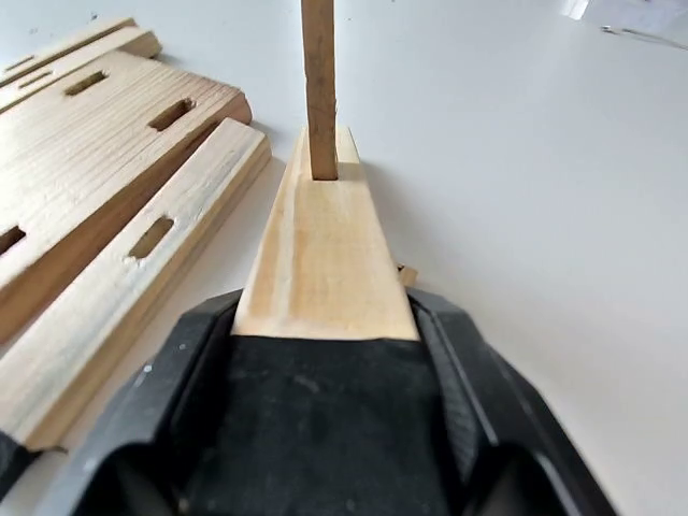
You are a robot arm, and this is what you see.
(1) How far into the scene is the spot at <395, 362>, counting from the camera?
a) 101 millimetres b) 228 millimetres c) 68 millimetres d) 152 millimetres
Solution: c) 68 millimetres
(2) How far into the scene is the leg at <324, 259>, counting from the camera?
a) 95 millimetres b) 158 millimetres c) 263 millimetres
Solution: a) 95 millimetres
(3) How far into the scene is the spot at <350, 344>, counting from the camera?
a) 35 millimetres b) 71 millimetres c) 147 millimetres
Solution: b) 71 millimetres
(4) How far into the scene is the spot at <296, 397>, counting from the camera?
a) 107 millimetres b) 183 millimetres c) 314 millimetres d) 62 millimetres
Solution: d) 62 millimetres
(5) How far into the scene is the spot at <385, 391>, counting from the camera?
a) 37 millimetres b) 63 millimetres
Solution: b) 63 millimetres
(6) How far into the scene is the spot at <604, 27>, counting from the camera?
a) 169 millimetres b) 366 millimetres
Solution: b) 366 millimetres
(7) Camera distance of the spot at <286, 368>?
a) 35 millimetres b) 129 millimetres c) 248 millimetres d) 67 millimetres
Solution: d) 67 millimetres
